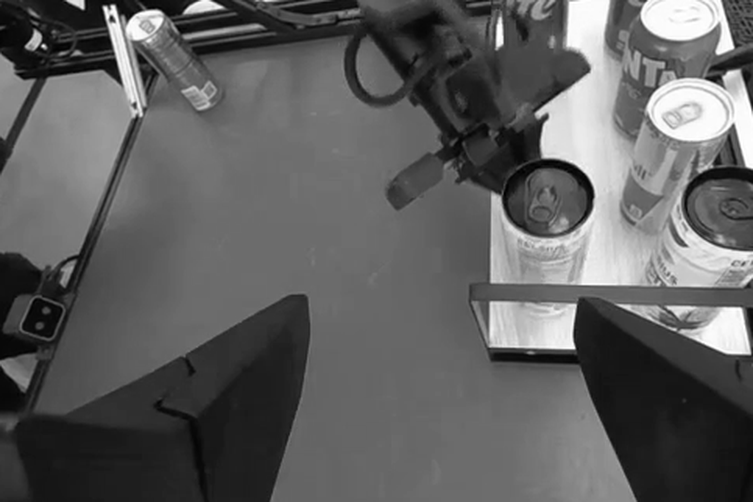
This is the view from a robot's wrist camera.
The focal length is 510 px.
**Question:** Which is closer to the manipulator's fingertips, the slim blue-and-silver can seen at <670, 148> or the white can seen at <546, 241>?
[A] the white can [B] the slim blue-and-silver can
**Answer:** A

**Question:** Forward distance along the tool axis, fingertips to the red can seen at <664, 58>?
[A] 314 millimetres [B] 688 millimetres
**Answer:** A

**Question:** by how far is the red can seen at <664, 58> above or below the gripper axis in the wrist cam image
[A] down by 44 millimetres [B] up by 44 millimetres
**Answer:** B

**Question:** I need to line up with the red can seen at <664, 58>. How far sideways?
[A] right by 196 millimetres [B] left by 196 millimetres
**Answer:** A

